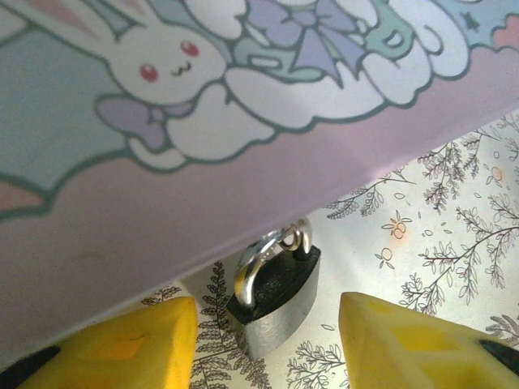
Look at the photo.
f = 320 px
- shift to point the fingers at the padlock near (276, 292): 0.2 centimeters to the right, 0.3 centimeters up.
